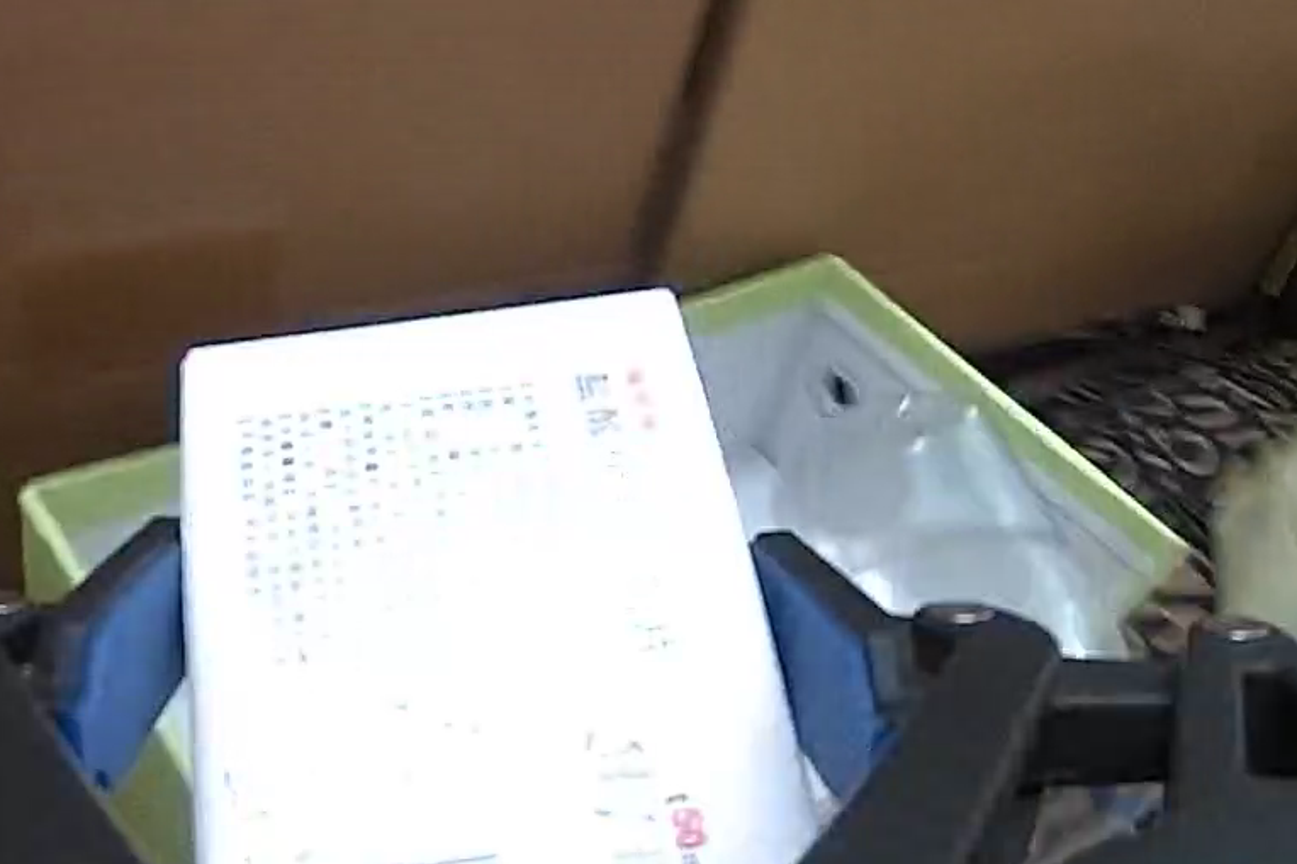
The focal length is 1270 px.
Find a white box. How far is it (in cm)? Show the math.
Position in the image: (466, 600)
Endpoints: (186, 635), (763, 606)
Size in the image = sqrt((763 - 186)^2 + (635 - 606)^2) = 578 px
Actual size: about 6.3 cm
Distance from the camera = focal length * actual size / size in the image = 1270 * 6.3 / 578 = 13.8 cm
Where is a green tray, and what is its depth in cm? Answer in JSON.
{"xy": [919, 465], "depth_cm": 38.9}
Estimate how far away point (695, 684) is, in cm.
12.6
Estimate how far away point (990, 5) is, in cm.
41.0
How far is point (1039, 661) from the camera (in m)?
0.09
